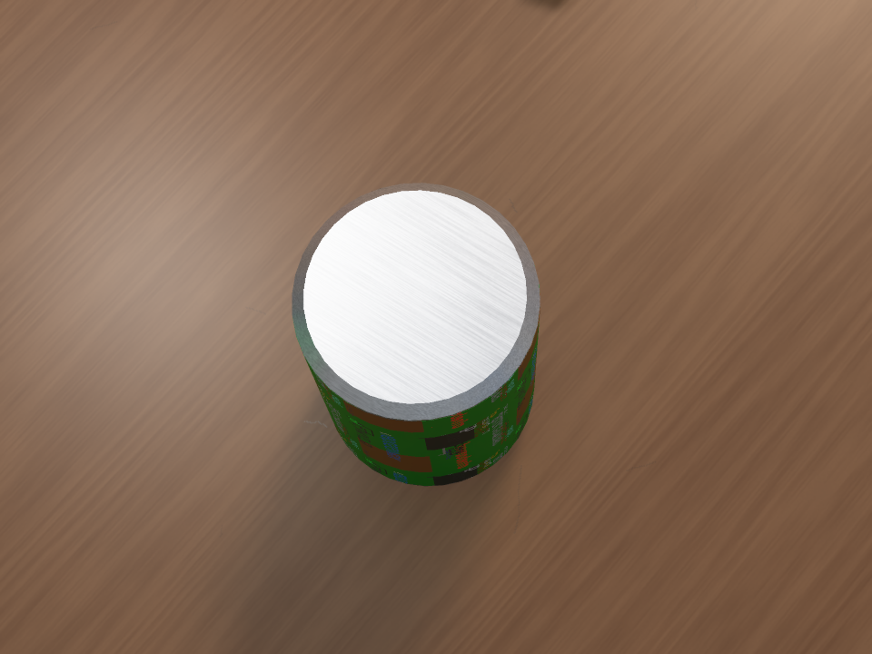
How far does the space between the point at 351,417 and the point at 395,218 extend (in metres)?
0.062

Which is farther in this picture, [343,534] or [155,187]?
[155,187]

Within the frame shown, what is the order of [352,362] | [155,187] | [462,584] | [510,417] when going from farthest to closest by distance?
[155,187] → [462,584] → [510,417] → [352,362]

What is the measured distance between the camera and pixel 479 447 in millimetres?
533

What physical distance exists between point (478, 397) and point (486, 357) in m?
0.012

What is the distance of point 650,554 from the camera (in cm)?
56.8

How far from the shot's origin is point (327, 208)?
0.608m

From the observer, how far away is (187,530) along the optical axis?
576 mm

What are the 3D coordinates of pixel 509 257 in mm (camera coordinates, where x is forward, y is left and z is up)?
(484, -22, 21)

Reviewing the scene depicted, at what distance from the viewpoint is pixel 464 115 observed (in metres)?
0.617

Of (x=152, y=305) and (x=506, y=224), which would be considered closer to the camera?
(x=506, y=224)

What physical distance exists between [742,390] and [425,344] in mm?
155

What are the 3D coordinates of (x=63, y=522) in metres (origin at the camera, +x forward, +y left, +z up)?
(0.579, 0.132, -0.069)

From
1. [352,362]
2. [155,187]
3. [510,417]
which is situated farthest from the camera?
[155,187]

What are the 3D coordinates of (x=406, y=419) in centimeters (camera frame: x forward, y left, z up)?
(47.5, 0.9, -2.7)

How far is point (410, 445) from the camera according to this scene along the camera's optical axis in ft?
1.670

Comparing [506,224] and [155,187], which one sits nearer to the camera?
[506,224]

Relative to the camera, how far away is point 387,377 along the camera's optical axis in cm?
47.5

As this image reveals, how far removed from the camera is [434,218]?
0.489m

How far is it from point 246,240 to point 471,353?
0.158 m

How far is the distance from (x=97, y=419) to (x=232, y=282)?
0.069 meters

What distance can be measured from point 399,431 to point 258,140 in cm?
17.2

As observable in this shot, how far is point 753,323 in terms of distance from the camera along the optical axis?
23.21 inches
